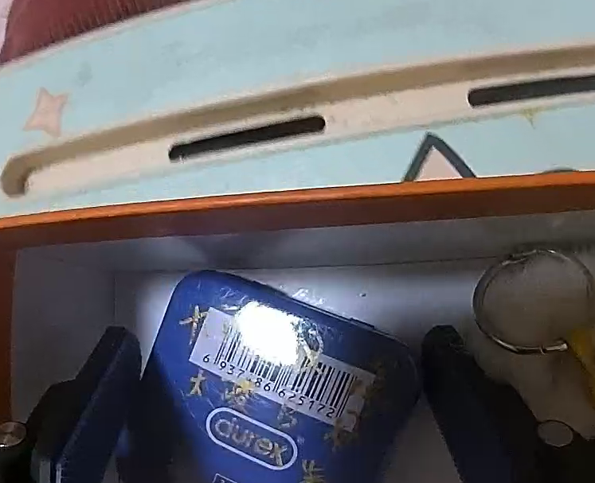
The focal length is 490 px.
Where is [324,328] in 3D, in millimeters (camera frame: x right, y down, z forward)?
(6, 18, 102)

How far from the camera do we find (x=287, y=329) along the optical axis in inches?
4.08

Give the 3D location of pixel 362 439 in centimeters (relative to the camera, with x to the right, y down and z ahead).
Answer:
(1.4, 4.2, 9.9)

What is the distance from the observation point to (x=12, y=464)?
7.0 centimetres

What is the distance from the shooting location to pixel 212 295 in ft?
0.358

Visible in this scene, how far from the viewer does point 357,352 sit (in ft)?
0.330

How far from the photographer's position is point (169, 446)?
10.7cm

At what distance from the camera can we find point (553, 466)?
69mm

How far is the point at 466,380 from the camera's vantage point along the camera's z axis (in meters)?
0.091

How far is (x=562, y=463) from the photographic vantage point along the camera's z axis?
6.9cm

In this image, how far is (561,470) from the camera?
0.068m

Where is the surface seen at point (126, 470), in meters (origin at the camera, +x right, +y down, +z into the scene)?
(-0.042, 0.057, 0.109)
